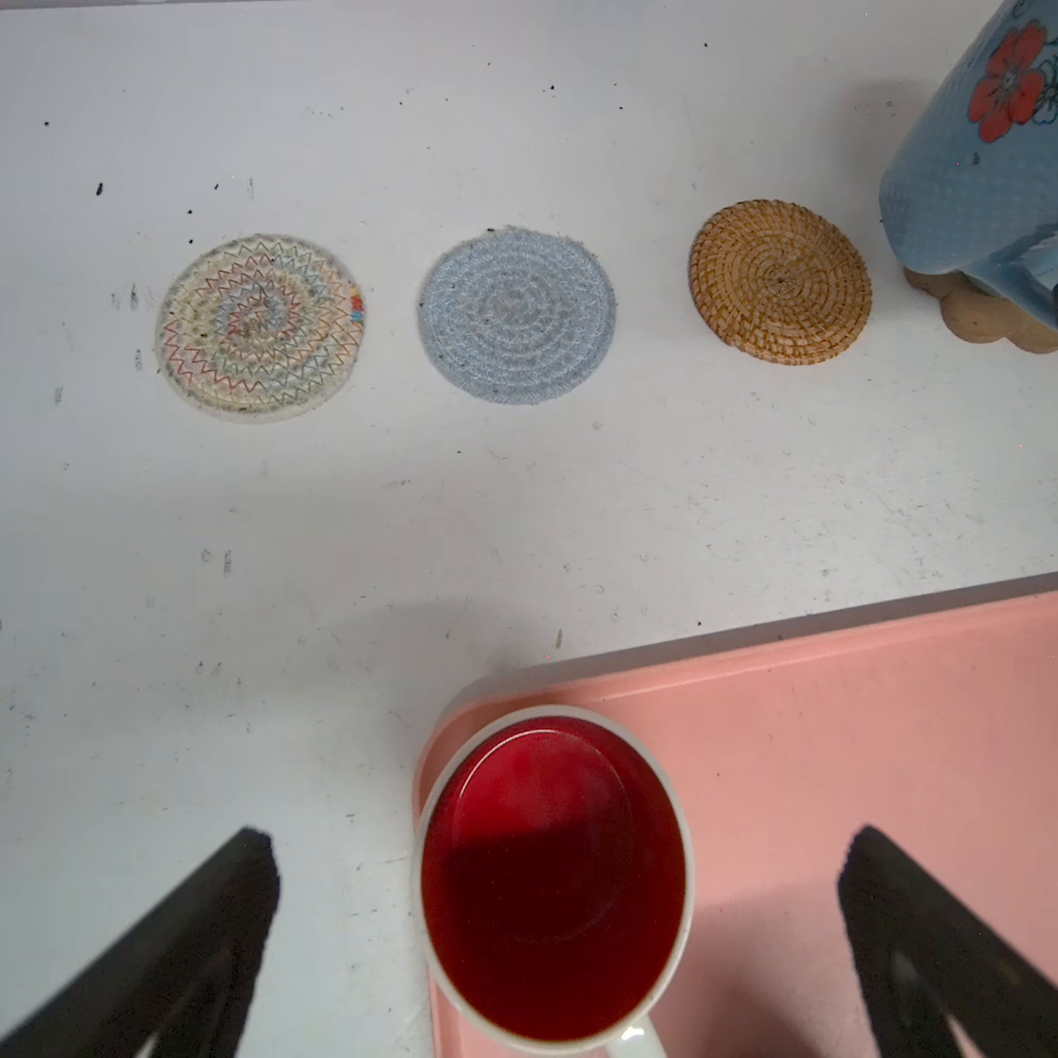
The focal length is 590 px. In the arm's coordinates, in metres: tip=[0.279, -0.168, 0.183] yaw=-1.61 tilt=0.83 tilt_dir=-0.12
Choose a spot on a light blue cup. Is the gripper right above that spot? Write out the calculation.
Light blue cup: pixel (1054, 141)
Where the gripper would land: (517, 792)
Offset right in the image ≈ 0.154 m
Offset up in the image ≈ 0.177 m
Image right, in the arm's axes = (cos(yaw), sin(yaw)) = (cos(-1.61), sin(-1.61)) = (-0.039, -0.999)
Image up, in the arm's axes = (-sin(yaw), cos(yaw)) = (0.999, -0.039)
Move = offset right · image right + offset up · image up = 0.154 · (-0.039, -0.999) + 0.177 · (0.999, -0.039) = (0.171, -0.161) m
Goal = tip + move = (0.279, -0.168) + (0.171, -0.161) = (0.450, -0.329) m
Distance to move = √(0.171² + (-0.161)²) = 0.235 m
Lined up (within 0.02 m)? 0.235 ≥ 0.02, so no
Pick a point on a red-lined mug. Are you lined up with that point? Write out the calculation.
Red-lined mug: pixel (554, 839)
Where the gripper would land: (517, 792)
Offset right in the image ≈ 0.016 m
Offset up in the image ≈ -0.017 m
Image right, in the arm's axes = (cos(yaw), sin(yaw)) = (cos(-1.61), sin(-1.61)) = (-0.039, -0.999)
Image up, in the arm's axes = (-sin(yaw), cos(yaw)) = (0.999, -0.039)
Move = offset right · image right + offset up · image up = 0.016 · (-0.039, -0.999) + (-0.017) · (0.999, -0.039) = (-0.018, -0.015) m
Goal = tip + move = (0.279, -0.168) + (-0.018, -0.015) = (0.261, -0.183) m
Distance to move = √((-0.018)² + (-0.015)²) = 0.023 m
Lined up (within 0.02 m)? 0.023 ≥ 0.02, so no
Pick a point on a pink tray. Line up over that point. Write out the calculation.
Pink tray: pixel (1030, 733)
Where the gripper would land: (517, 792)
Offset right in the image ≈ 0.240 m
Offset up in the image ≈ 0.022 m
Image right, in the arm's axes = (cos(yaw), sin(yaw)) = (cos(-1.61), sin(-1.61)) = (-0.039, -0.999)
Image up, in the arm's axes = (-sin(yaw), cos(yaw)) = (0.999, -0.039)
Move = offset right · image right + offset up · image up = 0.240 · (-0.039, -0.999) + 0.022 · (0.999, -0.039) = (0.013, -0.241) m
Goal = tip + move = (0.279, -0.168) + (0.013, -0.241) = (0.292, -0.409) m
Distance to move = √(0.013² + (-0.241)²) = 0.241 m
Lined up before the move (within 0.02 m)? 0.241 ≥ 0.02, so no
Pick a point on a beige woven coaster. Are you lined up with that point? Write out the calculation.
Beige woven coaster: pixel (783, 295)
Where the gripper would land: (517, 792)
Offset right in the image ≈ 0.148 m
Offset up in the image ≈ 0.246 m
Image right, in the arm's axes = (cos(yaw), sin(yaw)) = (cos(-1.61), sin(-1.61)) = (-0.039, -0.999)
Image up, in the arm's axes = (-sin(yaw), cos(yaw)) = (0.999, -0.039)
Move = offset right · image right + offset up · image up = 0.148 · (-0.039, -0.999) + 0.246 · (0.999, -0.039) = (0.240, -0.157) m
Goal = tip + move = (0.279, -0.168) + (0.240, -0.157) = (0.519, -0.325) m
Distance to move = √(0.240² + (-0.157)²) = 0.287 m
Lined up (within 0.02 m)? 0.287 ≥ 0.02, so no
